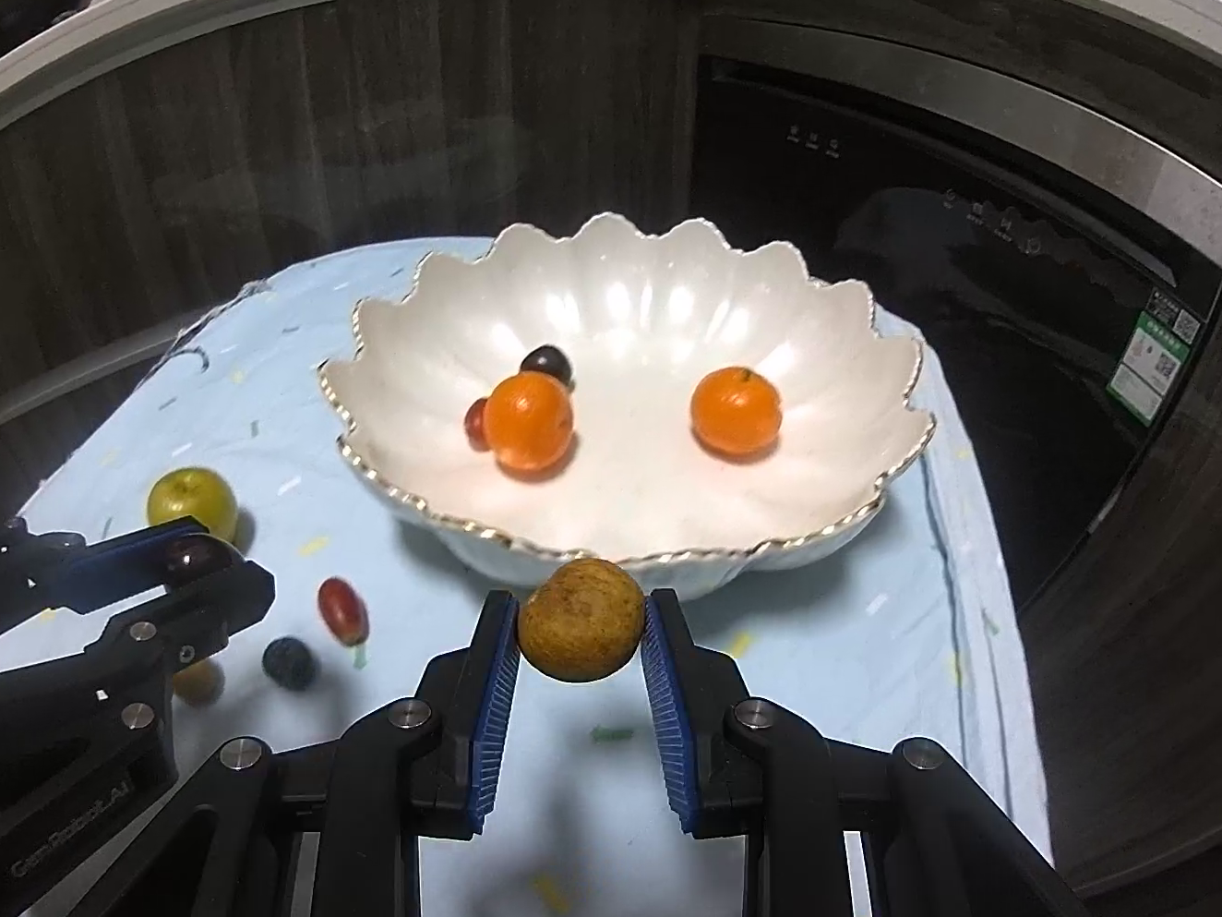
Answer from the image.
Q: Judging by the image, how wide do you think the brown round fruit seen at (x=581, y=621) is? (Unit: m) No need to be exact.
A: 0.03 m
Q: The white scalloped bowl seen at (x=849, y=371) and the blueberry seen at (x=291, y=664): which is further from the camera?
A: The white scalloped bowl
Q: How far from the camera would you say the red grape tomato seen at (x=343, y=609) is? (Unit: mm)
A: 207 mm
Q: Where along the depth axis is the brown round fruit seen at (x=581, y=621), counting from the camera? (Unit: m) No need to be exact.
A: 0.10 m
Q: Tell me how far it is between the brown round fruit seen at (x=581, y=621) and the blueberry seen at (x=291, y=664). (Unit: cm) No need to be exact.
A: 15 cm
